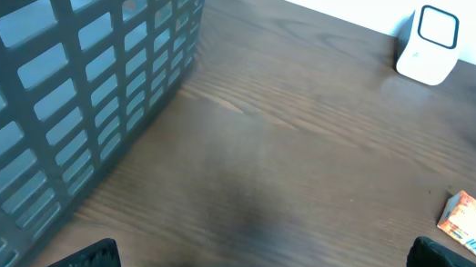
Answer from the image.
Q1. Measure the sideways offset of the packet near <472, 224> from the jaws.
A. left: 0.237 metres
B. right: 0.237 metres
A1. B

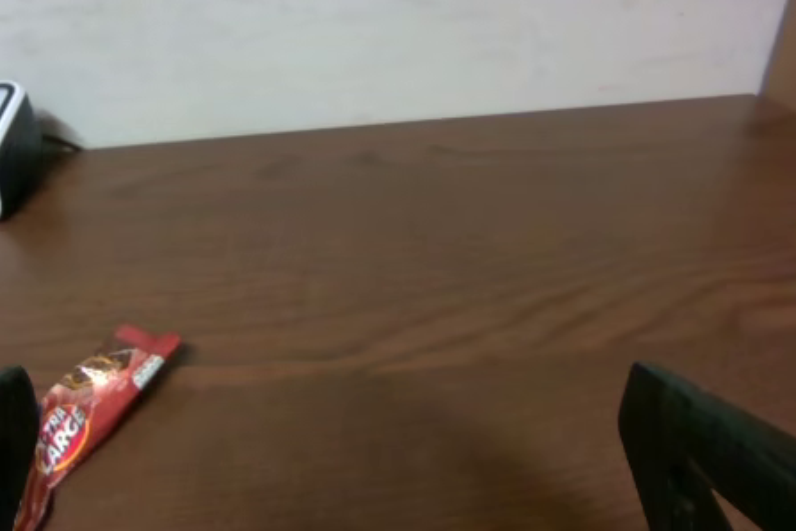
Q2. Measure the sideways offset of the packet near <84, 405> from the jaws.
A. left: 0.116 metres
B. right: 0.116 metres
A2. A

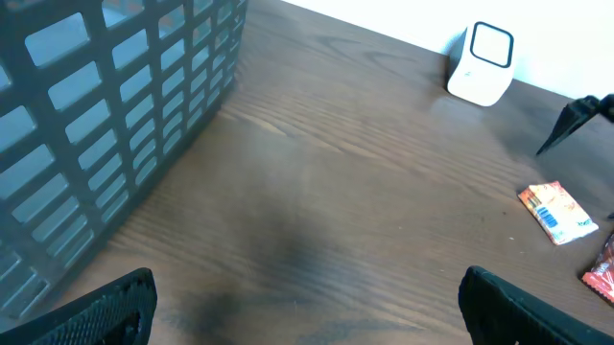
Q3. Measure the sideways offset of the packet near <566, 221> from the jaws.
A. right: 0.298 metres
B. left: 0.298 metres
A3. A

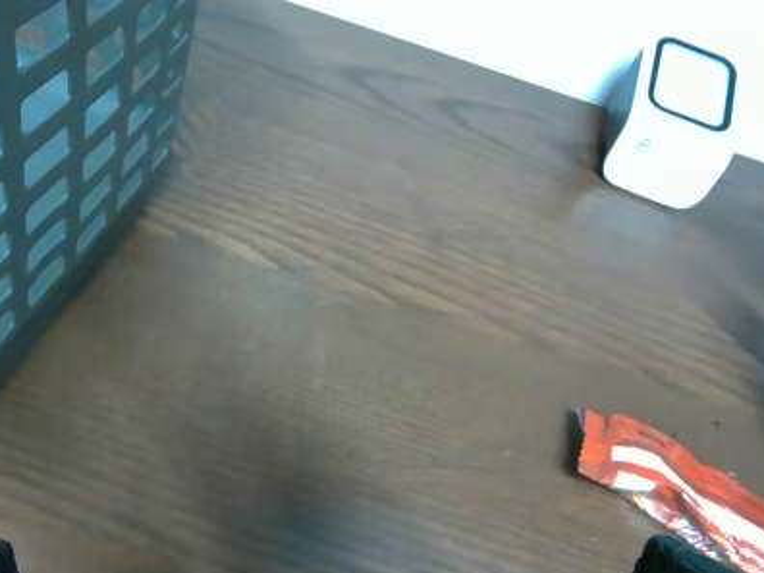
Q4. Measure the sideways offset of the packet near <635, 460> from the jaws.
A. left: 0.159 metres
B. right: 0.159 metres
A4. B

